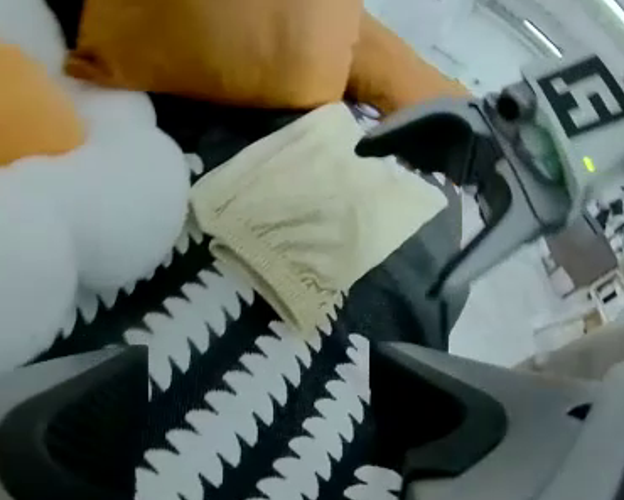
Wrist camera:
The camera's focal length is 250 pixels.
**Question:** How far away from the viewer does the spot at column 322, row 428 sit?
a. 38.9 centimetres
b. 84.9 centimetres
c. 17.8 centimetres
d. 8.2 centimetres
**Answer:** c

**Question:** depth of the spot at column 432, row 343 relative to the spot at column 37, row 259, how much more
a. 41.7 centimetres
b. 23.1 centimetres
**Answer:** b

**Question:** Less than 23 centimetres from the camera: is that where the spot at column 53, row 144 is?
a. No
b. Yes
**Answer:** b

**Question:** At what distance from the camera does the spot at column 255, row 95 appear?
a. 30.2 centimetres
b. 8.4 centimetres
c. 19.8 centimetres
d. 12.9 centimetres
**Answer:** a

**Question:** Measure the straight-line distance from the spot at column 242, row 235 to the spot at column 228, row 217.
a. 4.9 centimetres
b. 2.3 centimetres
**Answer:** b

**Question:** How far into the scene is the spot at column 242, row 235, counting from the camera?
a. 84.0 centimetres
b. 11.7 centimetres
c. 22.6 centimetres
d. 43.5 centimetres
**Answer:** c

